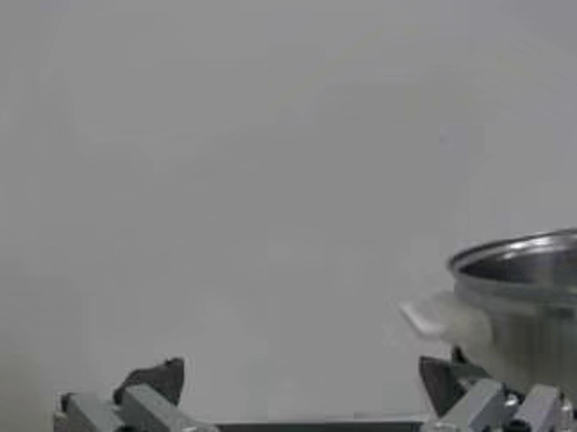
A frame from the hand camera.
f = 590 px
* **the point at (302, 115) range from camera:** 27.3 in.
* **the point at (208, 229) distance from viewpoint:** 27.9 in.
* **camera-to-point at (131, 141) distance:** 27.7 in.
